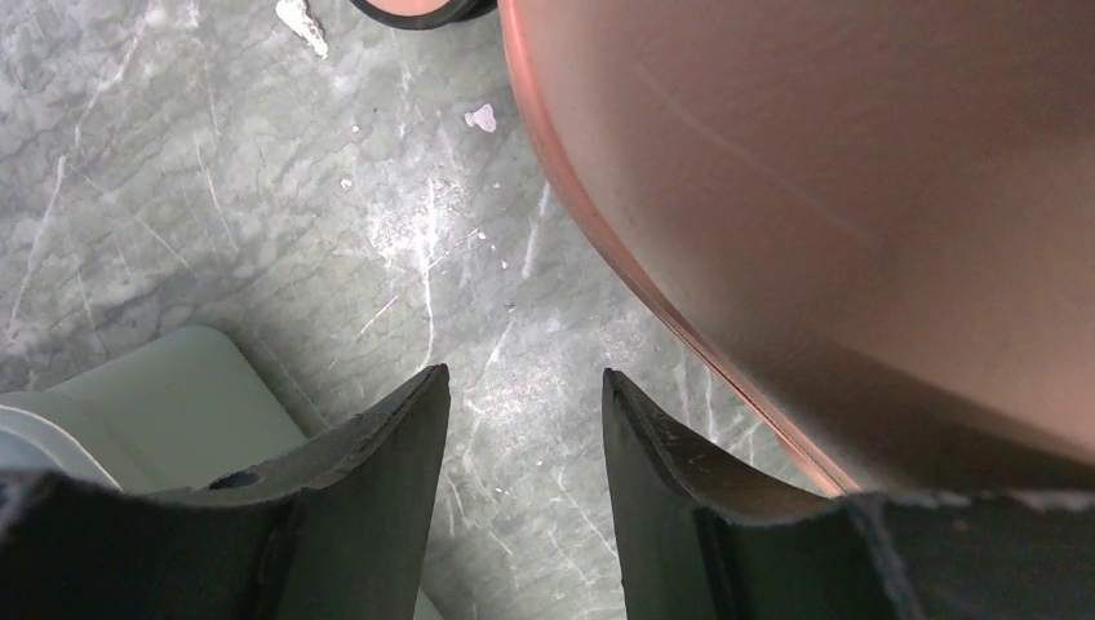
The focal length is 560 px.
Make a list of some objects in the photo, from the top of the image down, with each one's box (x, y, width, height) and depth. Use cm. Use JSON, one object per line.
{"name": "white debris piece", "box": [464, 103, 33, 30], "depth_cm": 22.7}
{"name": "light green plastic container", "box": [0, 327, 306, 168], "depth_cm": 20.1}

